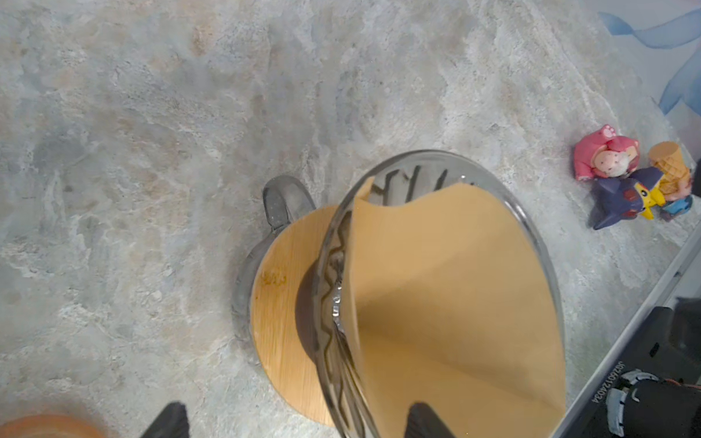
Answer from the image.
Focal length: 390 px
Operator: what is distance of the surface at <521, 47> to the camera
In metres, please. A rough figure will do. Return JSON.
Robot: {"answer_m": 0.40}
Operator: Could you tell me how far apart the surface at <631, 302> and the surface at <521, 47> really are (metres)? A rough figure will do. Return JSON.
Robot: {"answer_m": 0.26}
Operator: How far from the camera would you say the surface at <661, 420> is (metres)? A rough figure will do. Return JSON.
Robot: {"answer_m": 0.35}
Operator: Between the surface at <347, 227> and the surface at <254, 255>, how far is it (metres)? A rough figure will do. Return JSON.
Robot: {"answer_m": 0.16}
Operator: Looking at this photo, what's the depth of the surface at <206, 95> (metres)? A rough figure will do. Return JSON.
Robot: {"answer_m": 0.28}
